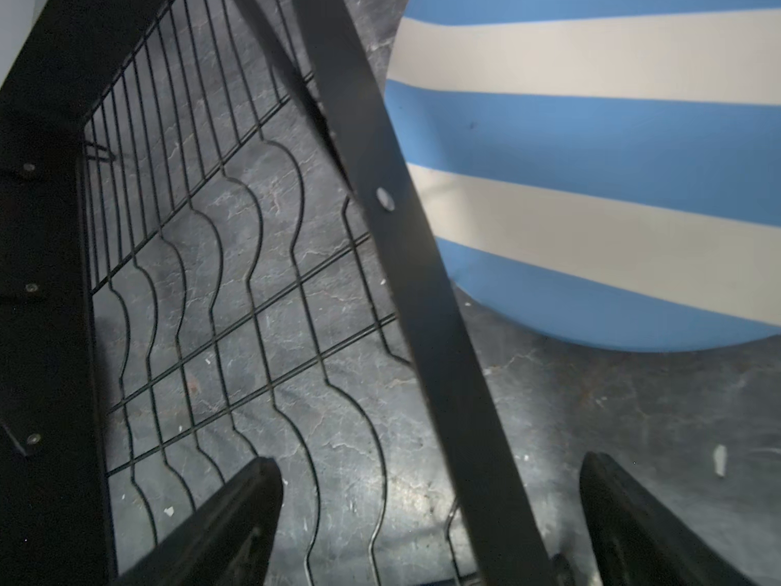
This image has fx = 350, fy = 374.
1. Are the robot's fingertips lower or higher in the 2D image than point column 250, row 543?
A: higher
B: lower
A
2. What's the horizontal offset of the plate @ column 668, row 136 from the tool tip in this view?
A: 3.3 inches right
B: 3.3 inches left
A
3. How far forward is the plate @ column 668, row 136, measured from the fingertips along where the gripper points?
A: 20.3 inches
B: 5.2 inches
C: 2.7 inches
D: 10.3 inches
C
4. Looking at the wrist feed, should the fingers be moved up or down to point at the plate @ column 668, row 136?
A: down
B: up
B
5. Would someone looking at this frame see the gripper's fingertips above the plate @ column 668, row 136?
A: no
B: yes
A
